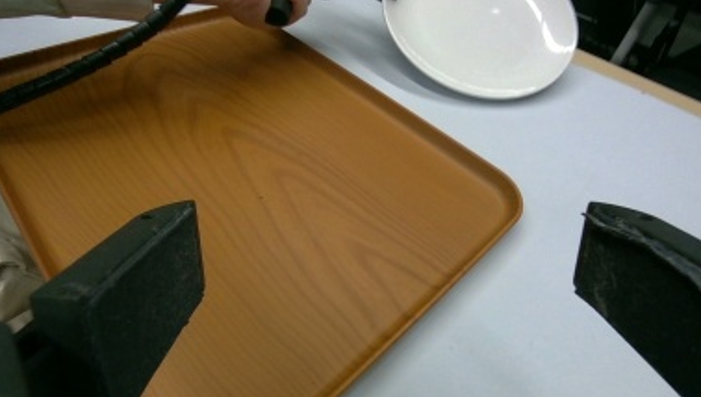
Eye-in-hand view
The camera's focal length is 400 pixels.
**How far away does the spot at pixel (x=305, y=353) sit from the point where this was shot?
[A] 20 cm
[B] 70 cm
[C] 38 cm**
[A]

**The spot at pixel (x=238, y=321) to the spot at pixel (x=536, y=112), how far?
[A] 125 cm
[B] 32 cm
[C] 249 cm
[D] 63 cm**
[B]

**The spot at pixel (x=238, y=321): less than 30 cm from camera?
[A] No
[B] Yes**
[B]

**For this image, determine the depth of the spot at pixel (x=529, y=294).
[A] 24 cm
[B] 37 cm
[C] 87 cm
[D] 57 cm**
[A]

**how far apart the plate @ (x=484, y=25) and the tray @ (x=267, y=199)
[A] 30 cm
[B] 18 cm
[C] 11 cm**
[A]

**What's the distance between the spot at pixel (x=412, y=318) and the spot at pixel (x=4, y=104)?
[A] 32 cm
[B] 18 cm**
[A]

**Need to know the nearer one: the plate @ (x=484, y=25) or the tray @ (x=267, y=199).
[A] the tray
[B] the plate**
[A]

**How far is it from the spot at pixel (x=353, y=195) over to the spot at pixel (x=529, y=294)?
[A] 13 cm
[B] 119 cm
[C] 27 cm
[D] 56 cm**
[A]

